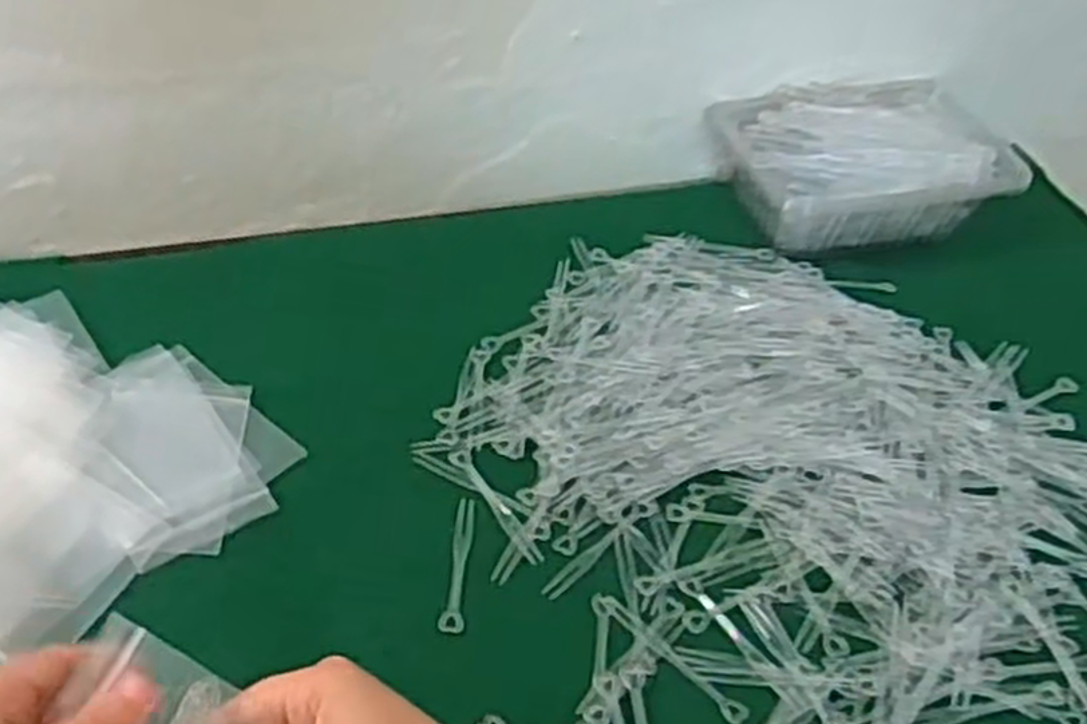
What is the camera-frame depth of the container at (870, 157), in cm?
73.7
